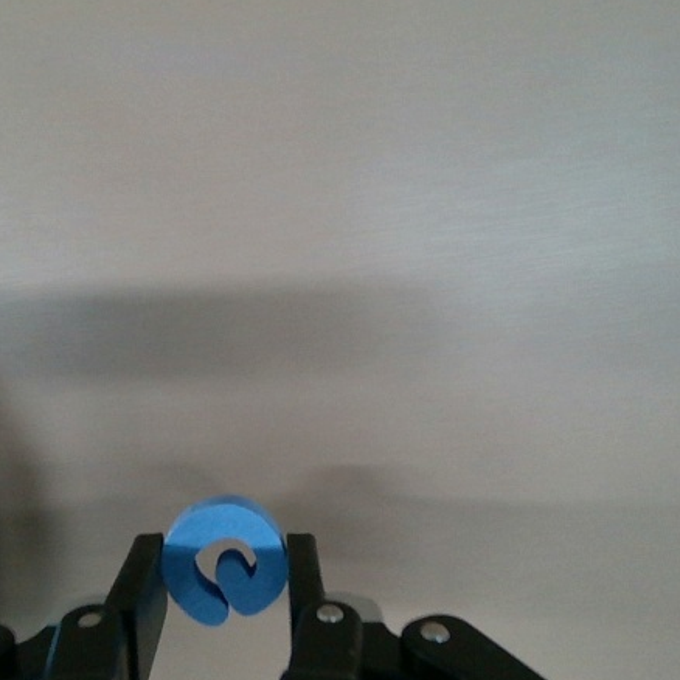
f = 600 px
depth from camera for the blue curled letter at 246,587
14.4cm.
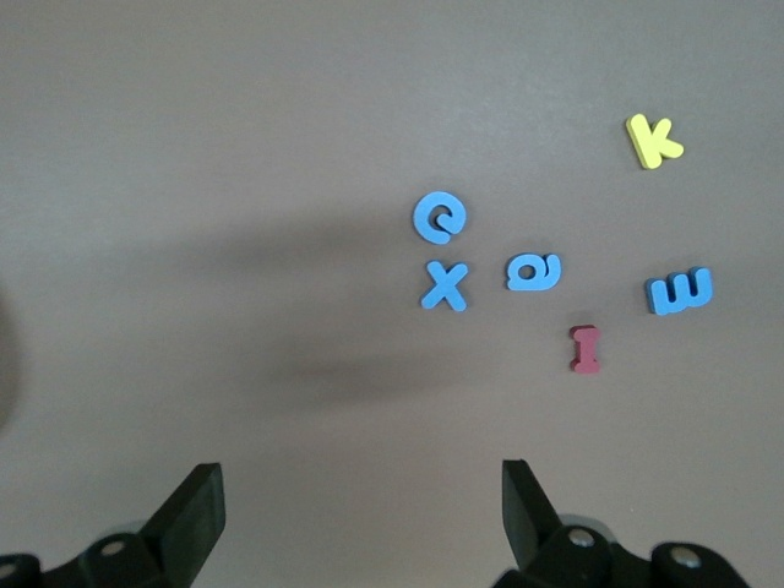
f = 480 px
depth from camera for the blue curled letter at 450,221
29.9cm.
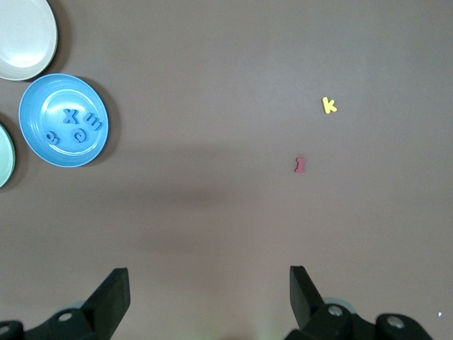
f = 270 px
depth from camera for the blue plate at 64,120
59.6cm.
